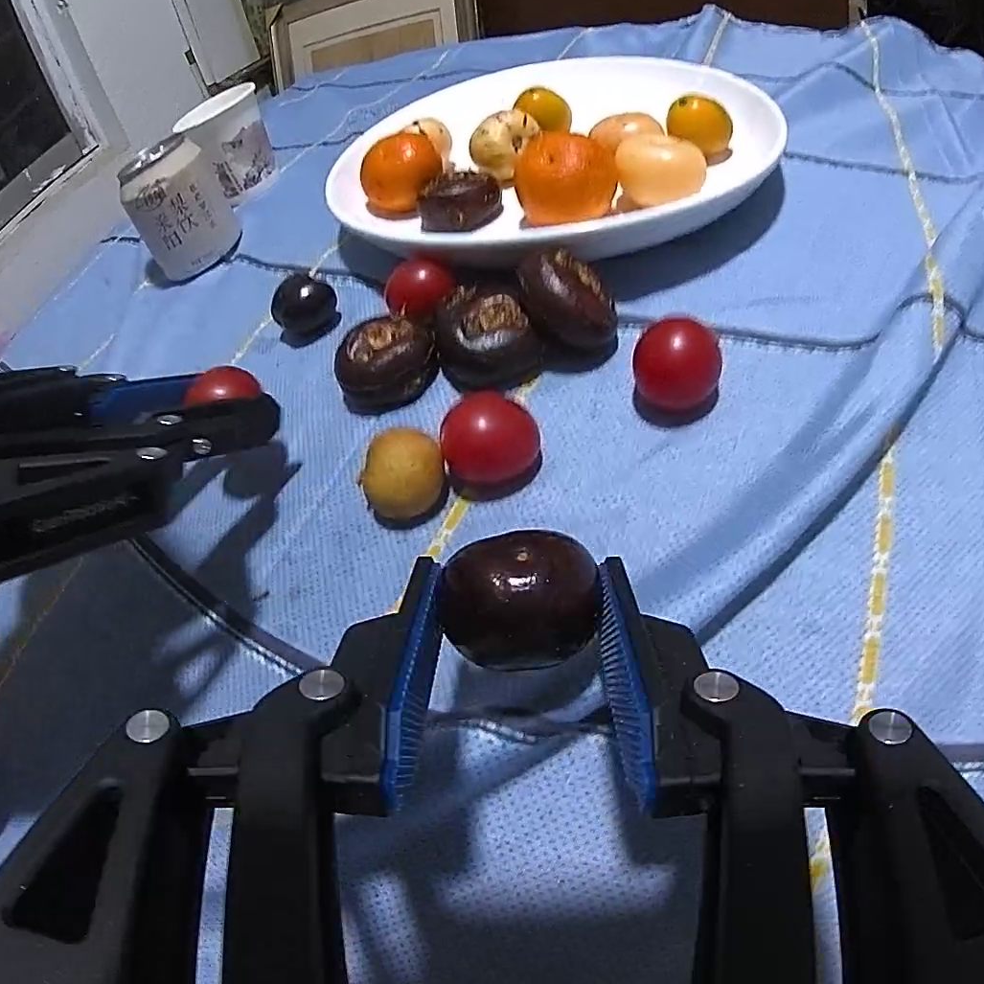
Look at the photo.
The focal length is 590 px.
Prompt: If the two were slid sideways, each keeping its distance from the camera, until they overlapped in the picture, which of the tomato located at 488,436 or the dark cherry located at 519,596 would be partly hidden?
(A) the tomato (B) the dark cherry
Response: (A)

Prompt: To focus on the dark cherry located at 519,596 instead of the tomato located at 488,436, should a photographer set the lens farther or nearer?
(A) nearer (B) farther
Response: (A)

